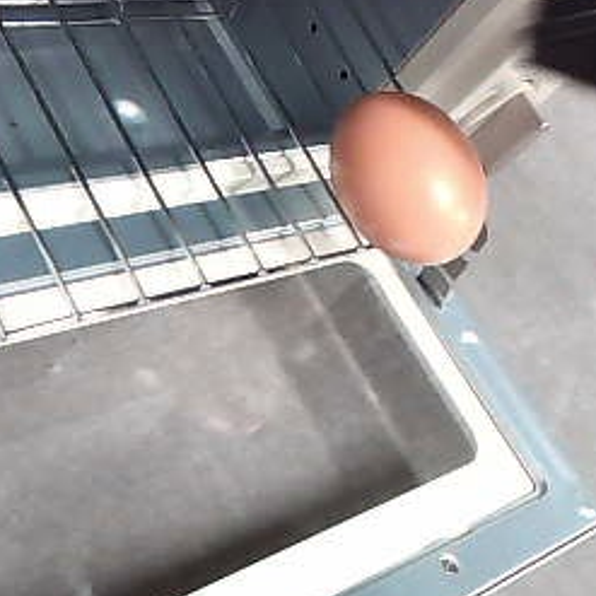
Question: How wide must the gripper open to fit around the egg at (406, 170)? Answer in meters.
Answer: 0.039 meters

